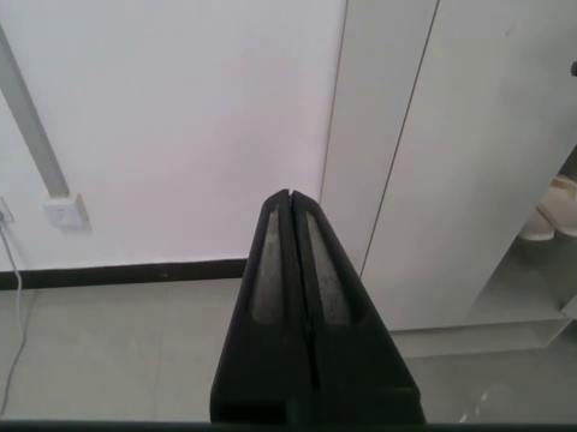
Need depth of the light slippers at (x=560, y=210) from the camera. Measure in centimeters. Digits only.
82.2
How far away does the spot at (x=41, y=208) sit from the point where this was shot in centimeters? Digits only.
83.7
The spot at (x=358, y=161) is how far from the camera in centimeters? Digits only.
66.5
